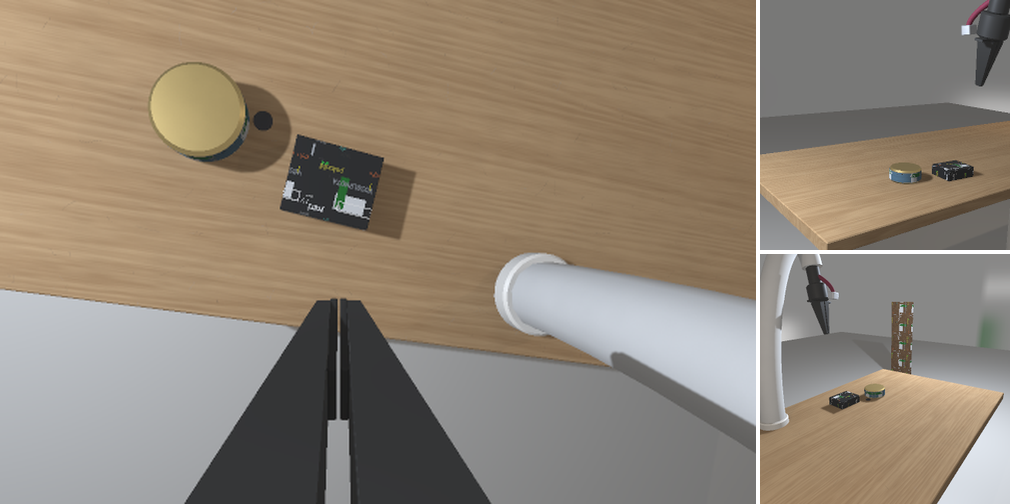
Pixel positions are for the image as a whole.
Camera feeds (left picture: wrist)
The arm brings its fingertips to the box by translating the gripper 0.8 centimetres left, 1.5 centimetres up and 23.8 centimetres forward.
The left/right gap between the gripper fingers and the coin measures 7.6 centimetres left.
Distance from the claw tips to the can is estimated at 27.9 centimetres.
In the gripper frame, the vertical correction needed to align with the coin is 7.3 centimetres up.
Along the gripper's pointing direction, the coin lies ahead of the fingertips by 27.4 centimetres.
